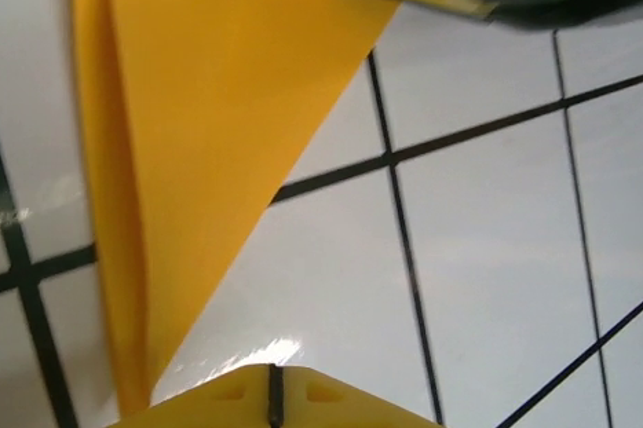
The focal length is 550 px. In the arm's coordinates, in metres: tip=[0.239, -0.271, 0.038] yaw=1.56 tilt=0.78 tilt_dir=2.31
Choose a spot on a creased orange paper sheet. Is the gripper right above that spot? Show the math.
Creased orange paper sheet: at (218, 54)
Spot straight below the gripper: (191, 354)
Offset right in the image ≈ 0.005 m
Offset up in the image ≈ 0.067 m
Image right, in the arm's axes = (cos(yaw), sin(yaw)) = (cos(1.56), sin(1.56)) = (0.011, 1.000)
Image up, in the arm's axes = (-sin(yaw), cos(yaw)) = (-1.000, 0.011)
Move = offset right * image right + offset up * image up = 0.005 * (0.011, 1.000) + 0.067 * (-1.000, 0.011) = (-0.067, 0.006) m
Goal = tip + move = (0.239, -0.271) + (-0.067, 0.006) = (0.172, -0.265) m
Distance to move = sqrt((-0.067)^2 + 0.006^2) = 0.067 m
Lined up (within 0.02 m)? 0.067 >= 0.02, so no
